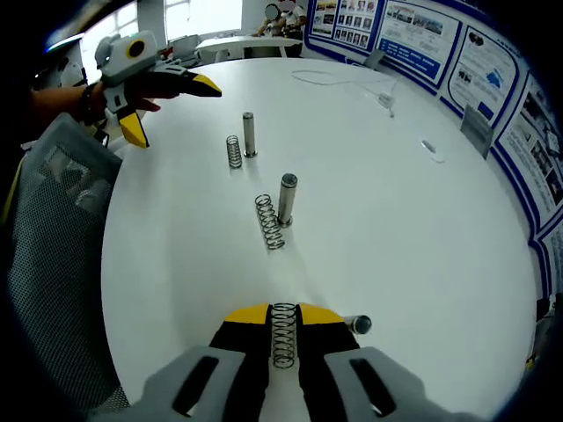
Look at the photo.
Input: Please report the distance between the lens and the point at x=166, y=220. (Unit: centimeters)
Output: 17 cm.
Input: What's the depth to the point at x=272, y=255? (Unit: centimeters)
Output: 16 cm.
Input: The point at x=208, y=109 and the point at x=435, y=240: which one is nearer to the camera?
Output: The point at x=435, y=240.
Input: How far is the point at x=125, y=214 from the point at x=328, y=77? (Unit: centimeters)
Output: 61 cm.
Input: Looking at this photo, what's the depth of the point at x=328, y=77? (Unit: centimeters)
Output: 45 cm.
